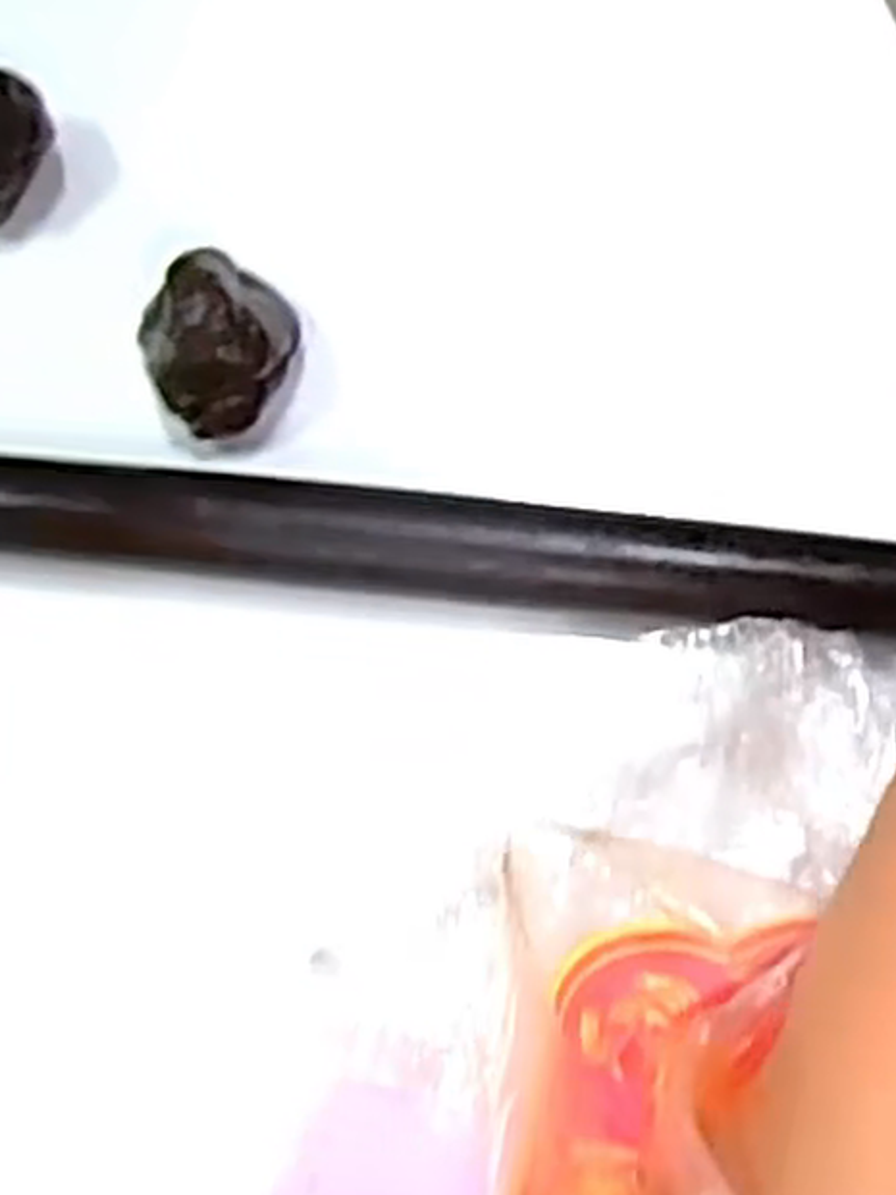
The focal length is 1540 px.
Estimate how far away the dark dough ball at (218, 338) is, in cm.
39.9
